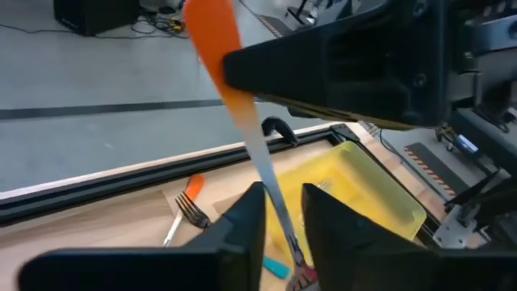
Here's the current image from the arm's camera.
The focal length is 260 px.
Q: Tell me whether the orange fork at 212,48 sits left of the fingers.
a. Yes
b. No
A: a
